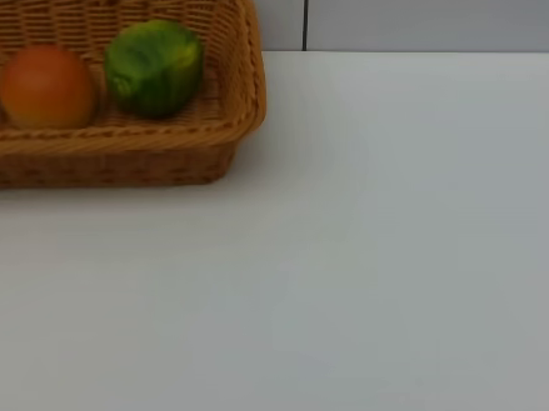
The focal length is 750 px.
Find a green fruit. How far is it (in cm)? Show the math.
Location: (154, 58)
Edges: (105, 68), (201, 68)
Size in pixels = 201 - 105 = 96 px
Physical size: about 6.6 cm
Distance from the camera = focal length * physical size / size in pixels = 750 * 6.6 / 96 = 51.6 cm
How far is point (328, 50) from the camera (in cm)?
64.1
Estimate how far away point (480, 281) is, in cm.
48.2
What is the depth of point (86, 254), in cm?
49.0
